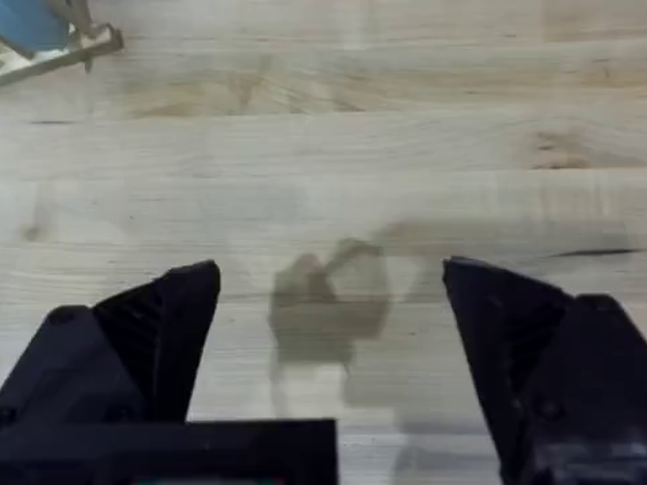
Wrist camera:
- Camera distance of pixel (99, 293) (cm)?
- 36.1 cm.
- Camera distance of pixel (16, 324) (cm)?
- 36.5 cm.
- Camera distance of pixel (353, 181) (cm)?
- 34.7 cm.
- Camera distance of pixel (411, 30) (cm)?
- 35.1 cm.
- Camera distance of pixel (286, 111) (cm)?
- 35.5 cm.
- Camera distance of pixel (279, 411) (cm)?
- 34.4 cm.
